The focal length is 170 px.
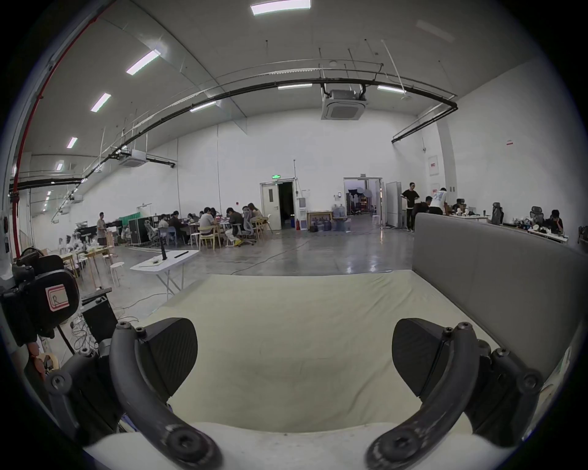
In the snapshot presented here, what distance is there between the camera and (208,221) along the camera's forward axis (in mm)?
4691

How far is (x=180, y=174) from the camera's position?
7335mm

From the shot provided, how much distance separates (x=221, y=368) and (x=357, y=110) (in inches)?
191.73

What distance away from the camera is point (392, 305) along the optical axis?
90.1 cm

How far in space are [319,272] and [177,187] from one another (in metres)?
8.50

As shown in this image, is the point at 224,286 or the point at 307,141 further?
the point at 307,141

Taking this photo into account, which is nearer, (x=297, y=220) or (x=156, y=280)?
(x=156, y=280)

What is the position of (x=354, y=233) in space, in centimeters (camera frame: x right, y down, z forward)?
(214.3, -6.0, 593.3)

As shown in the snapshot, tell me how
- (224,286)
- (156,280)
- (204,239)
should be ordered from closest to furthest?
1. (224,286)
2. (156,280)
3. (204,239)

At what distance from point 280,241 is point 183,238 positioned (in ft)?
11.95

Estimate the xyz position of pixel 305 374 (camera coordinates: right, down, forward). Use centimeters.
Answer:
(4.3, 54.1, 53.2)

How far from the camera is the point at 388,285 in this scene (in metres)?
1.15

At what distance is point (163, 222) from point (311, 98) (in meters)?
7.34

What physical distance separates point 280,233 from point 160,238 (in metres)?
5.47

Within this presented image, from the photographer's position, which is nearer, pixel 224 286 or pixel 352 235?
pixel 224 286

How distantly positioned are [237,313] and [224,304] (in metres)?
0.16

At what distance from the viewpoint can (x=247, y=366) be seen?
1.889 ft

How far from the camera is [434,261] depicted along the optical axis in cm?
99.1

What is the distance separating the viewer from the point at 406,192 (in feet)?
17.02

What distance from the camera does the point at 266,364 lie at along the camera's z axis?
591mm

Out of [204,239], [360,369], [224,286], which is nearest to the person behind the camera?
[360,369]

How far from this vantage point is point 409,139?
614.1 centimetres

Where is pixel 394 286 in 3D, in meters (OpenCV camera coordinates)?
(0.742, 0.382, 1.116)
